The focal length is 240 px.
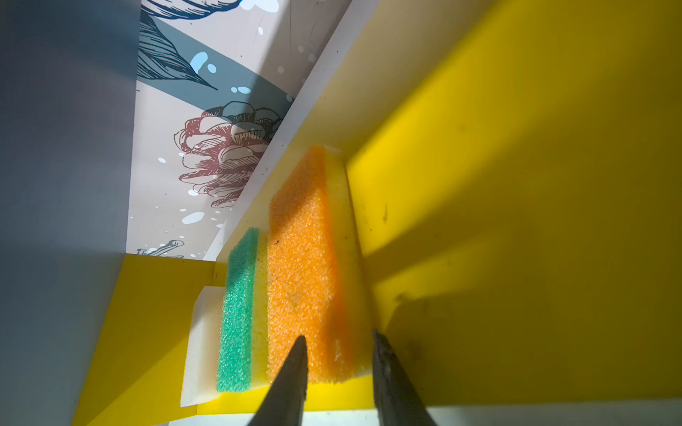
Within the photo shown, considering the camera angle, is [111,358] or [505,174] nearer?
[505,174]

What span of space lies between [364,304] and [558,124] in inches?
3.60

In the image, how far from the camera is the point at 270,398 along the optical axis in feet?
0.212

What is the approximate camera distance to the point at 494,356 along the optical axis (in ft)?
0.232

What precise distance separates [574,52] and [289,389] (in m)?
0.122

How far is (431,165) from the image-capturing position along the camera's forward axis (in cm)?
10.0

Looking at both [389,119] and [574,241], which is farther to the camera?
[389,119]

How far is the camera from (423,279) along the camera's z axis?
3.66 inches

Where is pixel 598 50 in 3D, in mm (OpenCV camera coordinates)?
(70, -41, 65)

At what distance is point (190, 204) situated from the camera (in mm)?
496

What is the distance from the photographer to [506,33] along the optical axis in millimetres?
86

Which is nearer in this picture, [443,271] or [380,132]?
[443,271]

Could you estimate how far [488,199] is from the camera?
3.15 inches

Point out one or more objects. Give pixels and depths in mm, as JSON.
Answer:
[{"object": "orange sponge", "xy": [302, 265], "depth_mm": 127}]

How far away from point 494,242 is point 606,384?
0.037 meters

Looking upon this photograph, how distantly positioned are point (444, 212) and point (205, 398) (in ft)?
1.009

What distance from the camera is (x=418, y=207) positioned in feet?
0.331

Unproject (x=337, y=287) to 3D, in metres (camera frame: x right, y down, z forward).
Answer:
(-0.001, 0.032, 0.105)
